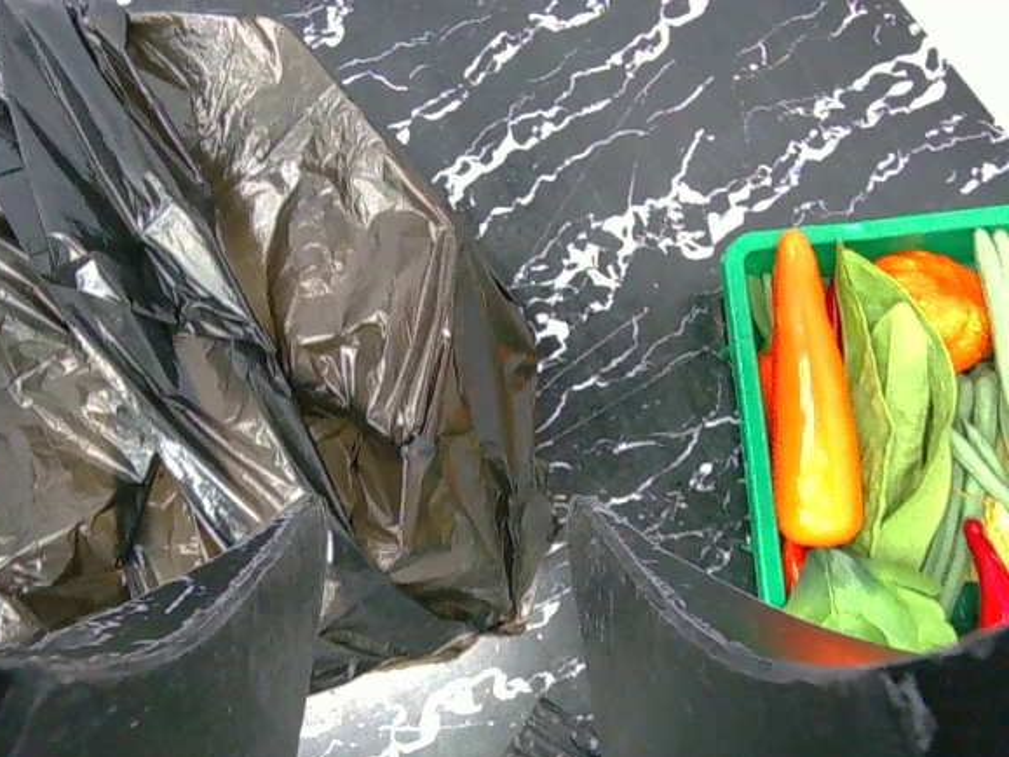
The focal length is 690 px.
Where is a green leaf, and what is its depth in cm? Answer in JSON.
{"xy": [898, 361], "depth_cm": 36.5}
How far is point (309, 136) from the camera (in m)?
0.193
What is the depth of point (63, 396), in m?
0.208
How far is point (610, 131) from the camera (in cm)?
47.7
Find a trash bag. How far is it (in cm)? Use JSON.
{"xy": [190, 313], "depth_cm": 19.9}
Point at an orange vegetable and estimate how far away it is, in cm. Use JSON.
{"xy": [818, 461], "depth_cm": 36.7}
